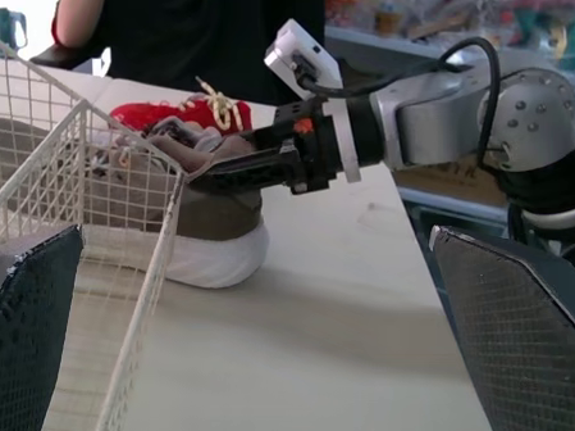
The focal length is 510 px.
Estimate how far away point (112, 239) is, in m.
0.360
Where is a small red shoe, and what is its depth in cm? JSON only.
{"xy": [211, 109], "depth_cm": 53.7}
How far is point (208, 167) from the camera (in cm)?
36.1
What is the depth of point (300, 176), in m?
0.339
